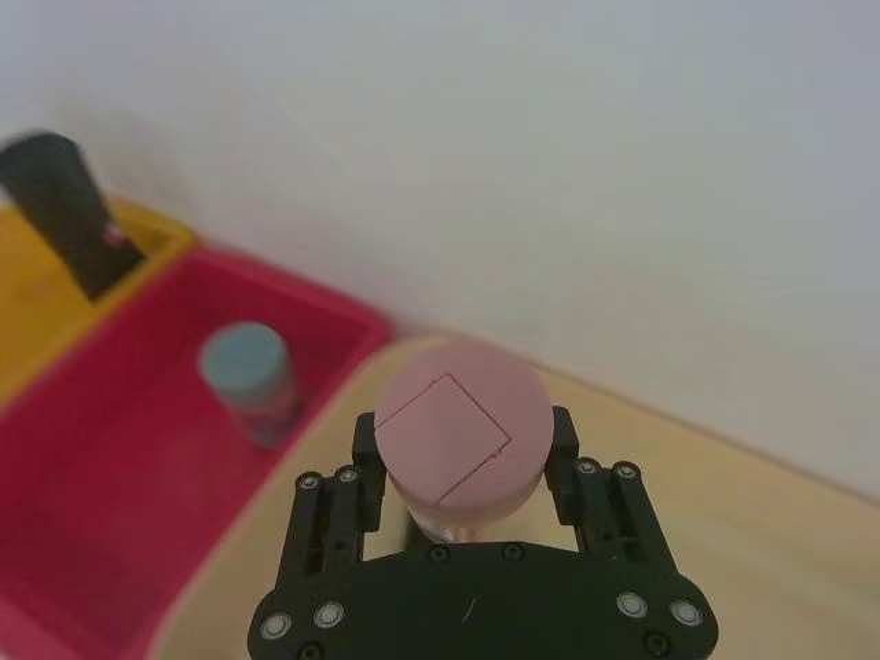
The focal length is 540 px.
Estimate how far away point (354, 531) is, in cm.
13.4
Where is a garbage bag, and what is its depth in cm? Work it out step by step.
Location: (62, 205)
Endpoints: (39, 232), (97, 186)
Size in the image = √((97 - 39)² + (232 - 186)²) = 74 px
Actual size ≈ 4.7 cm
Distance = focal length · actual size / size in the image = 540 · 4.7 / 74 = 34.3 cm
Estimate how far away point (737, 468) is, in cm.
28.5
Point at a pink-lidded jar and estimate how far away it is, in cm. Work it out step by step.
Location: (465, 440)
Endpoints: (432, 349), (503, 516)
Size in the image = √((503 - 432)² + (516 - 349)²) = 181 px
Actual size ≈ 5.3 cm
Distance = focal length · actual size / size in the image = 540 · 5.3 / 181 = 15.8 cm
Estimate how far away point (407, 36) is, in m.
0.22
